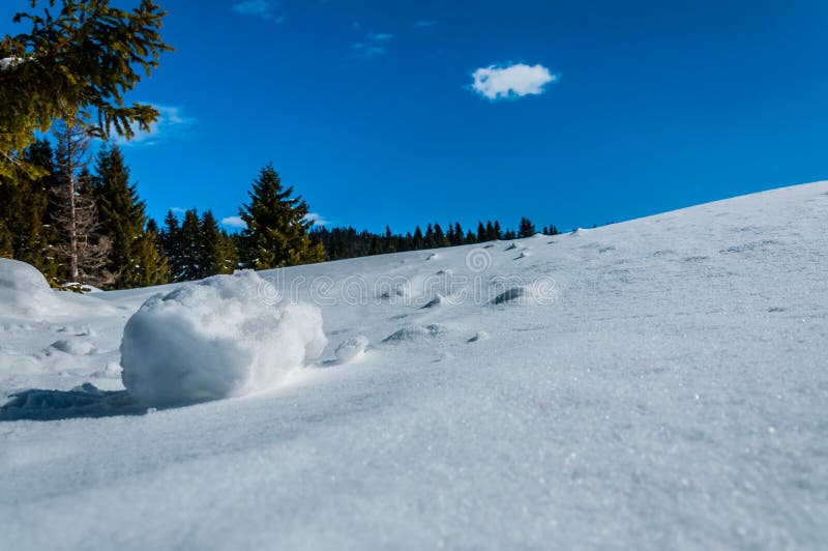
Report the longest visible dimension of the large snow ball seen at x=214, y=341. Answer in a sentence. The estimated length of the large snow ball seen at x=214, y=341 is 16.5 inches.
